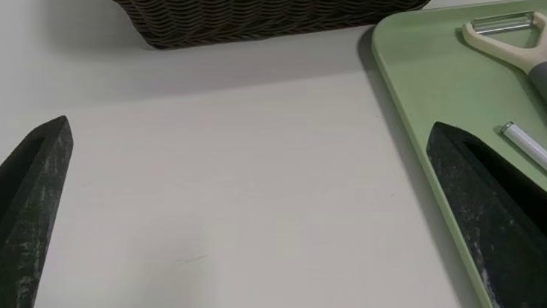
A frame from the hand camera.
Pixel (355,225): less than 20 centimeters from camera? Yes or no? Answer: no
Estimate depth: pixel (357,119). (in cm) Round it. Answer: 34 centimeters
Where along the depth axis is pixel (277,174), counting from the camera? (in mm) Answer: 315 millimeters
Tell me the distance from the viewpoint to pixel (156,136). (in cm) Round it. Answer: 33 centimeters
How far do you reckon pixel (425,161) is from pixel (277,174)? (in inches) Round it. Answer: 4 inches
